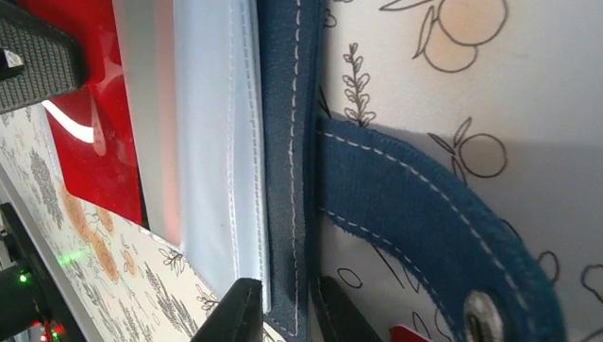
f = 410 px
how far away is the spot at pixel (378,179) from the camera in this shot
[inches] Answer in a sentence. It's 2.9 inches away.
Depth reading at the spot at pixel (368,244)? [inches] Tell me briefly. Around 3.2 inches.
What's the distance from my viewpoint to the spot at pixel (107,233)? [inches] Tell me briefly. Depth: 8.2 inches.
Estimate depth: the spot at pixel (427,63). [inches] Answer in a sentence. The depth is 2.4 inches.
